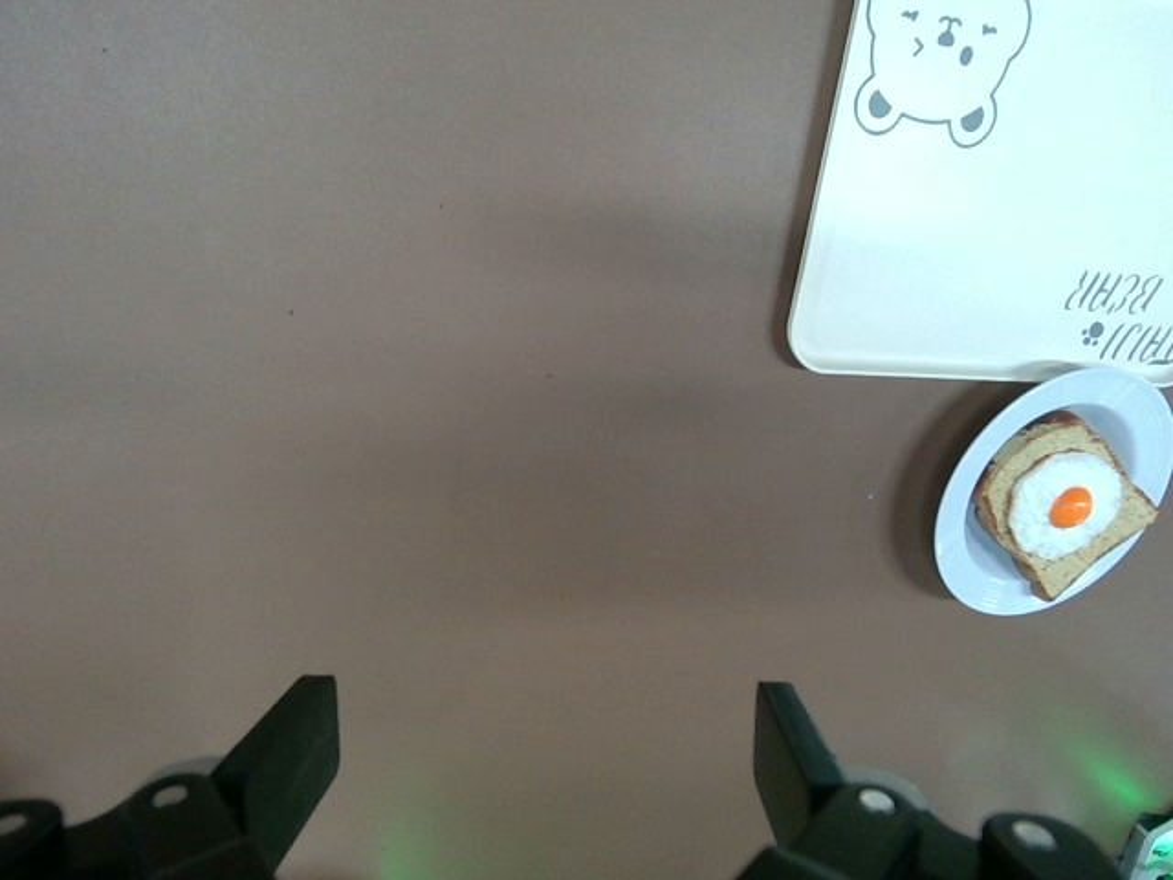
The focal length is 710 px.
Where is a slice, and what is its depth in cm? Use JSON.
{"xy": [1045, 444], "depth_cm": 54.0}
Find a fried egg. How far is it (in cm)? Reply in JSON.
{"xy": [1065, 499], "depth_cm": 55.0}
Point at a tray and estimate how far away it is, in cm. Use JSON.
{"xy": [992, 230], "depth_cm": 48.8}
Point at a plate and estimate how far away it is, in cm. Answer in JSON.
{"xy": [1118, 402], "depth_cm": 53.9}
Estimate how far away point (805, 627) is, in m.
0.594
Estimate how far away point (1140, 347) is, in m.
0.559
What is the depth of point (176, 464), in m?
0.425
